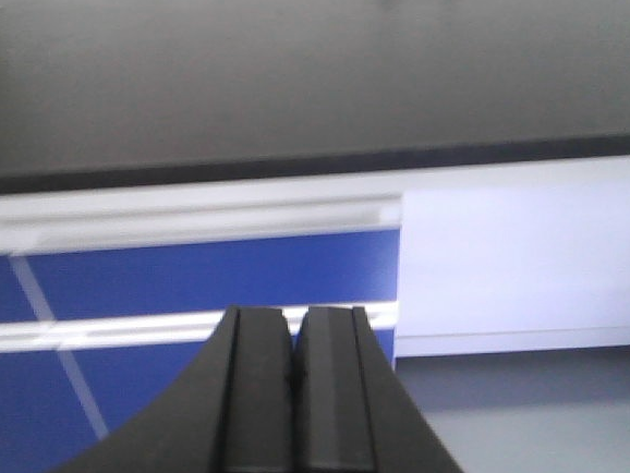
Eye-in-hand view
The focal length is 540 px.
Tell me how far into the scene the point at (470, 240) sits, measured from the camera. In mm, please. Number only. 1042
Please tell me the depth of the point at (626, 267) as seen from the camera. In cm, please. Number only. 110.7
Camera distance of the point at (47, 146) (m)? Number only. 0.480
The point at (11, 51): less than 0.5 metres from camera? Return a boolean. false
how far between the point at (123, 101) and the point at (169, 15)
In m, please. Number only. 0.291
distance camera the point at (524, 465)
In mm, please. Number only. 1136
